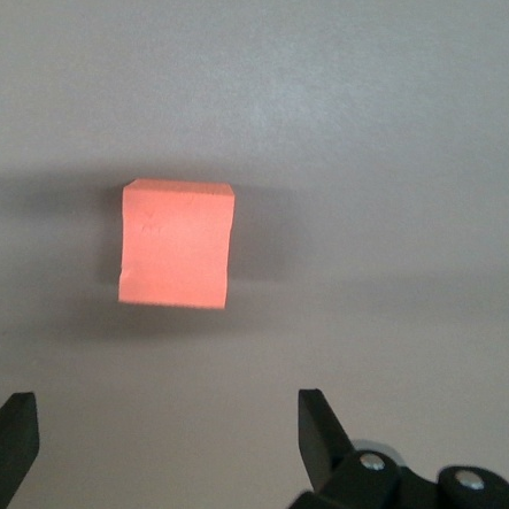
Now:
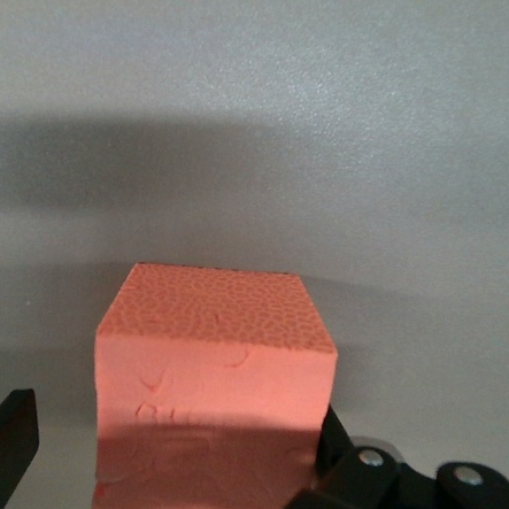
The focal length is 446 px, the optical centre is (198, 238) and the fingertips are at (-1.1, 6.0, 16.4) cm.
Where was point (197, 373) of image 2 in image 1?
[170, 208]
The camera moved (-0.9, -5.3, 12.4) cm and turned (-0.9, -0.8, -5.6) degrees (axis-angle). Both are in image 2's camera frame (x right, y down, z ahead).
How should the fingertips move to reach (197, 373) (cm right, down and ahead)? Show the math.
In image 1: (170, 208)
Lens distortion: small
With the camera's turn undone = (170, 208) rotated by (0.9, 0.8, 5.6) degrees = (180, 199)
Shift in y = 199 − 373 = -174 px
Pixels from centre = 199 − 238 = -39 px
Depth = (focal length × move down − pixels from centre × move ahead) / shift = (446 × (-5.3) − (-39) × 12.4) / (-174) = (-2363.8 − (-483.6)) / (-174) = -1880.2 / (-174) = 10.8 cm
Right of the camera = (x − centre x) × depth / focal length = (197 − 198) × 10.8 / 446 = 0.0 cm
Down from the camera = (y − centre y) × depth / focal length = (373 − 238) × 10.8 / 446 = 3.3 cm
Offset = (right, down, depth) − fingertips = (0.0, 3.3, 10.8) − (-1.1, 6.0, 16.4) = (1.1, -2.7, -5.6) cm
Would closing now pinch that exact spot? no
